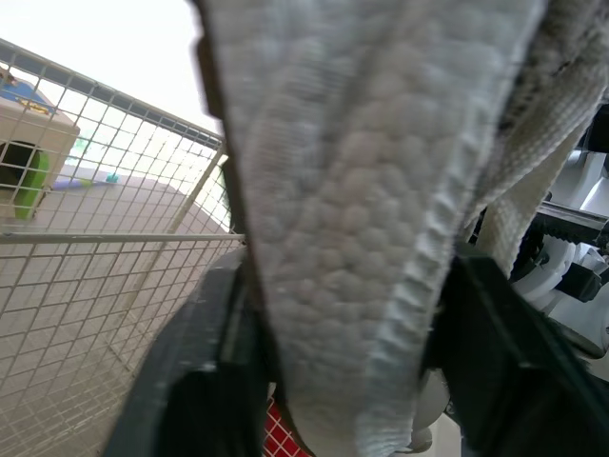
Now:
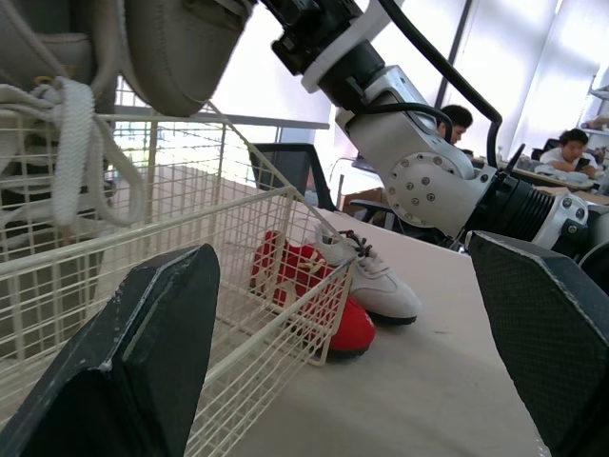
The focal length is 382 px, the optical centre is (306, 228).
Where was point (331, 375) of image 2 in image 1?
out of view
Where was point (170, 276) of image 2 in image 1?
on the gripper
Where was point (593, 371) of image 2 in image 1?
on the gripper
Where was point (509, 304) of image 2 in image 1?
on the gripper
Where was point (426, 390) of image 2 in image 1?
out of view
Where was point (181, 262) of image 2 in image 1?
on the gripper
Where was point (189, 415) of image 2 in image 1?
on the gripper
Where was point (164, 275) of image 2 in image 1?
on the gripper
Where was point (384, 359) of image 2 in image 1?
out of view
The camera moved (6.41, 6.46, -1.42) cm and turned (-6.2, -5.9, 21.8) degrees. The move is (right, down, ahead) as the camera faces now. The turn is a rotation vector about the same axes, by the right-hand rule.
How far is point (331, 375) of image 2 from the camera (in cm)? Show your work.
Match in image 1: out of view, so can't triangulate
Depth by eye ≈ 32.8 cm
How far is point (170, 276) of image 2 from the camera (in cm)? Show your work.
Match in image 1: it moves with the camera, so can't triangulate
Depth by eye ≈ 7.1 cm
